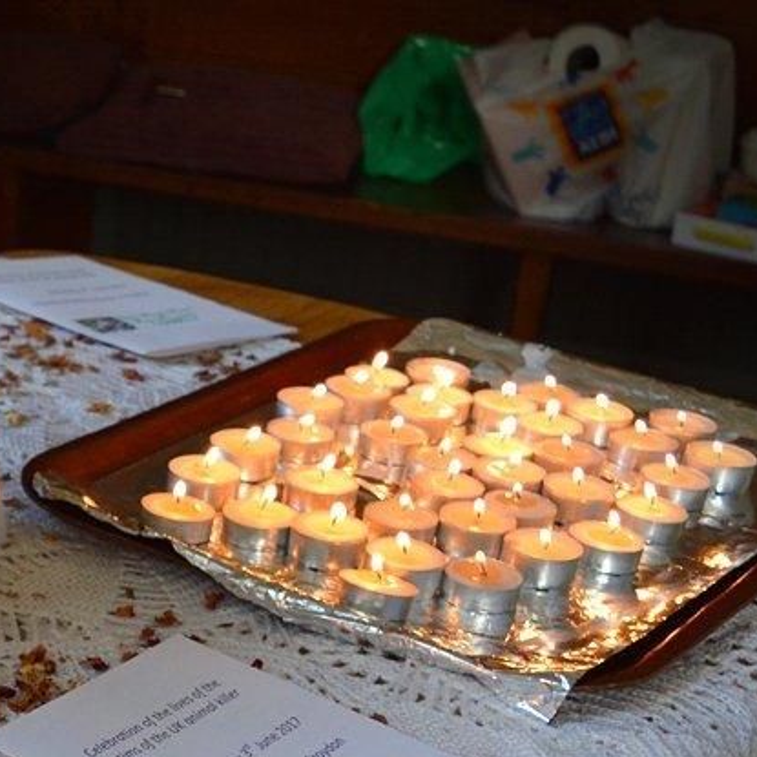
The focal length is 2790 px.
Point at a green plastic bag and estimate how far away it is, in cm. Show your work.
Position in the image: (420, 114)
Edge pixels: (405, 181), (435, 39)
Size in the image = √((435 − 405)² + (181 − 39)²) = 145 px
Actual size ≈ 17.6 cm
Depth = focal length × actual size ÷ size in the image = 2790 × 17.6 ÷ 145 = 338.6 cm
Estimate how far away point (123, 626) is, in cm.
133.0
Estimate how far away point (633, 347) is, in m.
3.362
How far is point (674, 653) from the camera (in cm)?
130.1
